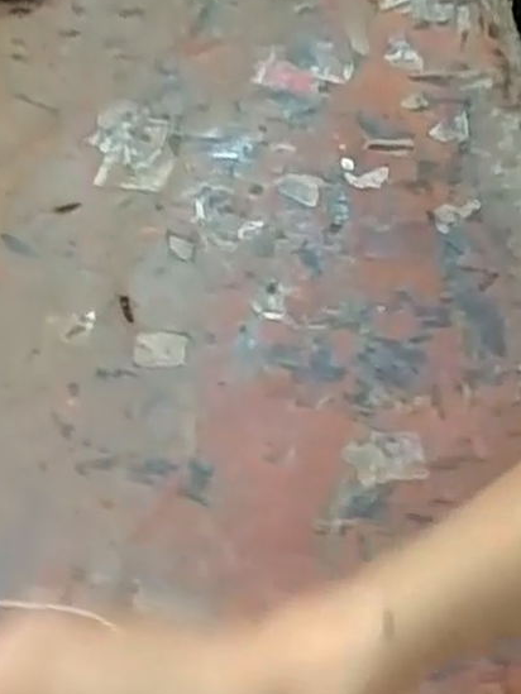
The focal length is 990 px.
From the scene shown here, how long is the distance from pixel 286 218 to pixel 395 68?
0.148 metres

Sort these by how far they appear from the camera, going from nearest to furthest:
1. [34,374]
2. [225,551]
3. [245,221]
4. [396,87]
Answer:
[225,551] → [34,374] → [245,221] → [396,87]

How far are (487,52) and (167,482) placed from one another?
0.358 m

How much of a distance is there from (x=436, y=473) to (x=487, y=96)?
0.884 feet

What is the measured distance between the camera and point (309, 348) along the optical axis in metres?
0.515

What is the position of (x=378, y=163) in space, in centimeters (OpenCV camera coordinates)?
(7.1, -11.0, 59.3)

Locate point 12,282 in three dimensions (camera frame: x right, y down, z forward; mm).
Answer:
(-139, -36, 551)

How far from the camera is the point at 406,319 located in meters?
0.524

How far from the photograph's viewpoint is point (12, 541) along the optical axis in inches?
18.01

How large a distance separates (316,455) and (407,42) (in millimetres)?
321

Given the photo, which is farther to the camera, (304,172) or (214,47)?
(214,47)

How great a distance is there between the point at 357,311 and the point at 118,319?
12.9cm

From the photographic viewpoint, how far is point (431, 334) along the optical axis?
0.520 m

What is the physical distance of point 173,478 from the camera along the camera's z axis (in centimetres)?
47.6

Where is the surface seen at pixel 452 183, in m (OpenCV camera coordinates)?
(0.112, -0.096, 0.578)

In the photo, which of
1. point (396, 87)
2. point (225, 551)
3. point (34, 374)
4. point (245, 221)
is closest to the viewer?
point (225, 551)

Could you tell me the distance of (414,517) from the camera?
0.456m

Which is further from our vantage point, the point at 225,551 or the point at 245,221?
the point at 245,221

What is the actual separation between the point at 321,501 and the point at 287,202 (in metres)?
0.196

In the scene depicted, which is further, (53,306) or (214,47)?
(214,47)

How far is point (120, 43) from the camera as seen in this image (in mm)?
680

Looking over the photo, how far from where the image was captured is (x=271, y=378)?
1.660 ft

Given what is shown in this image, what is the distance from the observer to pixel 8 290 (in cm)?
54.6
